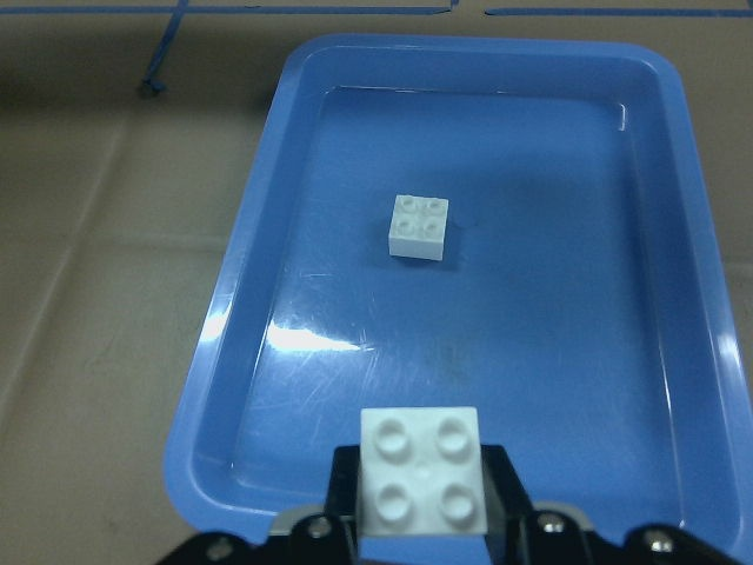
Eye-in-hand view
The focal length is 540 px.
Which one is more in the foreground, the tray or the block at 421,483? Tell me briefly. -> The closer one is the block.
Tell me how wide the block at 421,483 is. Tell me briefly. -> I'd estimate 3 centimeters.
